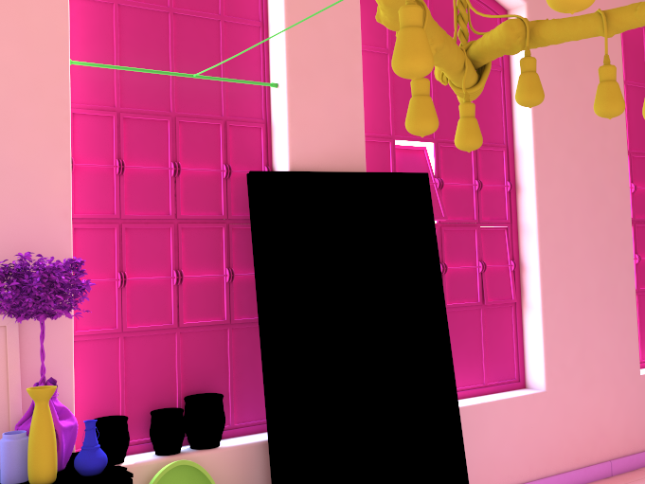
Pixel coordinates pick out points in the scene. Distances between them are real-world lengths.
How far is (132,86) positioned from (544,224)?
306cm

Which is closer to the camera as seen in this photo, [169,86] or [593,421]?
[169,86]

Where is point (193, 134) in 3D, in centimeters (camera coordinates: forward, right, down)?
(479, -72, -61)

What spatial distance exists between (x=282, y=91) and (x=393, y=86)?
0.98 metres

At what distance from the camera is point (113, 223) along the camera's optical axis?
178 inches

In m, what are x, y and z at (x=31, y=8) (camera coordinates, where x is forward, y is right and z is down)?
(4.13, -1.40, -1.13)

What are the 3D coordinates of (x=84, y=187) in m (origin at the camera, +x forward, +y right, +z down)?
(4.45, -1.23, -0.29)

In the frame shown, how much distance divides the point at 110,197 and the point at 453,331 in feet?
8.25

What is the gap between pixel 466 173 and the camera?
5896 millimetres

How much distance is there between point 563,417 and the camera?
236 inches

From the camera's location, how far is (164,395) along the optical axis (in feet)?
15.2

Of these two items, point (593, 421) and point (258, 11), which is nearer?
point (258, 11)

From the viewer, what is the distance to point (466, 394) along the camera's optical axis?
5779mm

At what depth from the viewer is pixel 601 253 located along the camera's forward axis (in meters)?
6.33

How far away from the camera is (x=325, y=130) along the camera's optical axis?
197 inches

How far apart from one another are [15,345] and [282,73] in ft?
6.87

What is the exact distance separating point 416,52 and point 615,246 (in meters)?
4.96

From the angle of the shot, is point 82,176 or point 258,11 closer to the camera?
point 82,176

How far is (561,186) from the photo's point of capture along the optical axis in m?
6.11

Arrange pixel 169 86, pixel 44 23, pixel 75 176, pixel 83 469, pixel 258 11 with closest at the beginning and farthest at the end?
pixel 83 469 < pixel 44 23 < pixel 75 176 < pixel 169 86 < pixel 258 11

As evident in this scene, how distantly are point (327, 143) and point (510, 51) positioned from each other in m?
2.14

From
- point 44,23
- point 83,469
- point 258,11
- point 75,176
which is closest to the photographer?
point 83,469

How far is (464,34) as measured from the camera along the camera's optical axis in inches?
124
